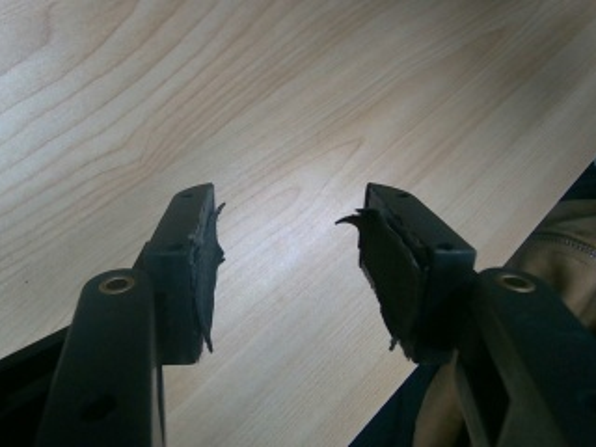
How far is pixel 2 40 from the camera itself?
0.508ft

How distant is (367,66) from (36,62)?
16.9 centimetres

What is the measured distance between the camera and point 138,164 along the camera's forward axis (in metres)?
0.18

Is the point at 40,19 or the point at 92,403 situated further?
the point at 40,19

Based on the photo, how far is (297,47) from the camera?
0.21 m

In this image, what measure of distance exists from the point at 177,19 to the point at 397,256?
0.16m

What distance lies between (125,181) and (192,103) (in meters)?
0.05

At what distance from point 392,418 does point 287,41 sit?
0.26 metres

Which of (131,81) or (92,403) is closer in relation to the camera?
(92,403)

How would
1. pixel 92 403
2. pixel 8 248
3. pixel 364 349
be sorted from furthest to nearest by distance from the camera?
pixel 364 349 > pixel 8 248 > pixel 92 403

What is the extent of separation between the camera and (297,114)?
21.3cm

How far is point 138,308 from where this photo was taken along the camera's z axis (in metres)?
0.07

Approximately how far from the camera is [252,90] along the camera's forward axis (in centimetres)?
20.3

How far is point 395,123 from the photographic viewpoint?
24.2 centimetres

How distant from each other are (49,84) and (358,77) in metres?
0.16

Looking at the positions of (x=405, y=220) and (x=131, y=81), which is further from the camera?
(x=131, y=81)

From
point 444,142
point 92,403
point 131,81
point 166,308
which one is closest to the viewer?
point 92,403

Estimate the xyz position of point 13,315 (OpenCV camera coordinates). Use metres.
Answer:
(-0.115, 0.038, 0.153)

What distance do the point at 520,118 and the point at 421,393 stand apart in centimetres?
20.9

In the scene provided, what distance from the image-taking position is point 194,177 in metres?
0.19

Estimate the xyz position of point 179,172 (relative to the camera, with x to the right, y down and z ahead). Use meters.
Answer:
(-0.056, -0.024, 0.185)

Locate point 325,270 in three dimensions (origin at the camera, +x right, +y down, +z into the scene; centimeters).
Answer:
(1.4, 2.5, 21.7)

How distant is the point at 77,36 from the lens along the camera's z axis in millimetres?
168
